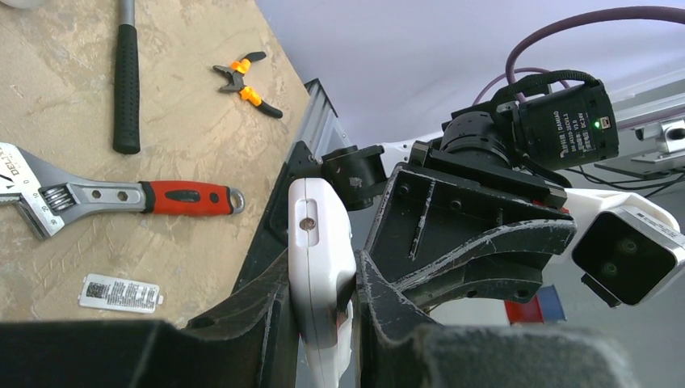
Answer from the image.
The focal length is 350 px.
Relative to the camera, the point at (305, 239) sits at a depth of 11 centimetres.
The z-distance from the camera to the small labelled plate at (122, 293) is 27 centimetres.
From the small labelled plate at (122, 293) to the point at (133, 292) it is 1 centimetre.
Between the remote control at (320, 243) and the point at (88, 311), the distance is 24 centimetres.
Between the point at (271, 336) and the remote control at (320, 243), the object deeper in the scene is the remote control at (320, 243).
